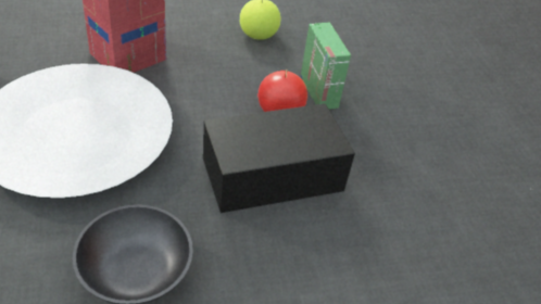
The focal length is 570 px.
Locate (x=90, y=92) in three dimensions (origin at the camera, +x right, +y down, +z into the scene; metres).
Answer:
(-0.228, -0.075, 0.711)

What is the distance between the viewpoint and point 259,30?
0.813 meters

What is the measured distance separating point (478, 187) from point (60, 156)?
0.475m

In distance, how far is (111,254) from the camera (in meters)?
0.549

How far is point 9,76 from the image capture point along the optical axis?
2.392 feet

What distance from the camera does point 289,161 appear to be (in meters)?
0.584

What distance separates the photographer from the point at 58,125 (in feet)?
2.190

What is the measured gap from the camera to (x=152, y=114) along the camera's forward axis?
0.682 metres

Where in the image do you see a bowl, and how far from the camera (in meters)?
[133,254], 0.551 meters

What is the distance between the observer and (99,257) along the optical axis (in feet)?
1.774

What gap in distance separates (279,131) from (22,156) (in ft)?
0.951

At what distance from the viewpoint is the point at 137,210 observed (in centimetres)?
56.2

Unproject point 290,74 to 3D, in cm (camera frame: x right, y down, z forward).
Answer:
(2.4, -9.5, 69.9)

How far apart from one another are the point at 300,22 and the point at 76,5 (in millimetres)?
349
